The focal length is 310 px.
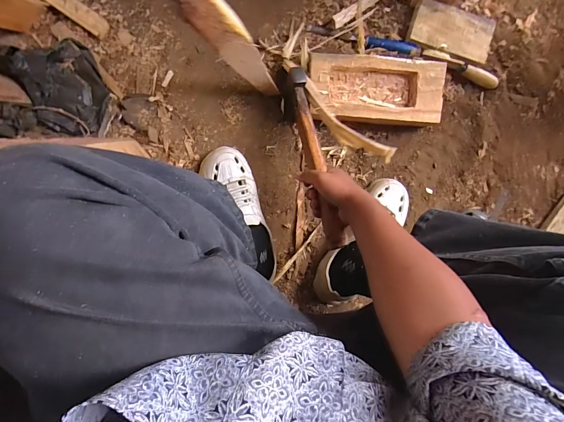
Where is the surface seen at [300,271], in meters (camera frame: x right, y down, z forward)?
(0.040, 0.131, 0.662)

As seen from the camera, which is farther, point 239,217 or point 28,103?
point 28,103

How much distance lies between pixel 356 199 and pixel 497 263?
18.4 centimetres

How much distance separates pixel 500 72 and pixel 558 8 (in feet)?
0.677

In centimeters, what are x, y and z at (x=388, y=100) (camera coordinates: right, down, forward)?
(22.1, -23.1, 64.3)

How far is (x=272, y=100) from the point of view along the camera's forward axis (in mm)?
652

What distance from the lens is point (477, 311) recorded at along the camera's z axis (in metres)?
0.295

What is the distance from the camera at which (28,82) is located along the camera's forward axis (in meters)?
0.547

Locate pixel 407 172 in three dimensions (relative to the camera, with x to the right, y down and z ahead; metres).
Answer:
(0.288, -0.087, 0.706)

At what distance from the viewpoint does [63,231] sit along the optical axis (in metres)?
0.203

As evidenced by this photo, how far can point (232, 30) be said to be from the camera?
0.446 meters

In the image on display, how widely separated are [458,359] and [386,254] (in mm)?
134

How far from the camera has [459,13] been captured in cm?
66.1

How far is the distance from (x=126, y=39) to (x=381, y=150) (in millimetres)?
538

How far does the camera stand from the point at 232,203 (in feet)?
1.692

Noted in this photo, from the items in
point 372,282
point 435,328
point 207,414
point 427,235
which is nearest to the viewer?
point 207,414

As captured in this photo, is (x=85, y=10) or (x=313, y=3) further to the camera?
(x=313, y=3)

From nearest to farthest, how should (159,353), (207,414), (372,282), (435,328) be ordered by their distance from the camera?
1. (207,414)
2. (159,353)
3. (435,328)
4. (372,282)

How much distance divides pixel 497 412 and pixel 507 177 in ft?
2.210

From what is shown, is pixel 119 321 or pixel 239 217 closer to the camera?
pixel 119 321

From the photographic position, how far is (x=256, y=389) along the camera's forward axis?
0.236 meters

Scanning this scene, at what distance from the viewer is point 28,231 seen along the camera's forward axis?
0.628ft

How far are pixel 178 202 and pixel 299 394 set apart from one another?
21.1cm
